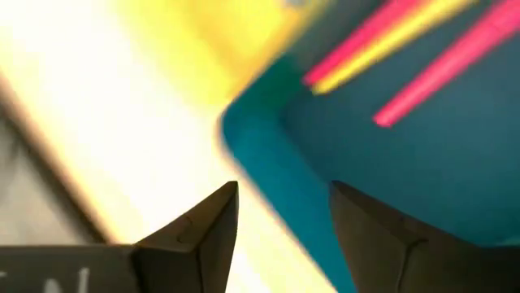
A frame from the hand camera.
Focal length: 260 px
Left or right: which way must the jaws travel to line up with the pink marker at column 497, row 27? right
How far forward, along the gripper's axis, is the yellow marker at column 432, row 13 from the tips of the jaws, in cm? approximately 6.8 cm
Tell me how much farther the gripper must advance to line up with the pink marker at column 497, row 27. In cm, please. approximately 5.8 cm
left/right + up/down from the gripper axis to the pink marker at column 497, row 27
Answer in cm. 11.6 cm right, 6.9 cm up
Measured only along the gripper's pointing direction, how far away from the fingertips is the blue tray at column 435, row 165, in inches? approximately 2.4 in
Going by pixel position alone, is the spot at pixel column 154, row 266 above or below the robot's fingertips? below
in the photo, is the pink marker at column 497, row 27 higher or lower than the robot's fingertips higher
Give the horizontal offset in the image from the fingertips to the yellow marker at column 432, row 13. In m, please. 0.086 m right
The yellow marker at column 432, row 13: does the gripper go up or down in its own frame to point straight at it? up
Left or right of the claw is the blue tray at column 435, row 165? right
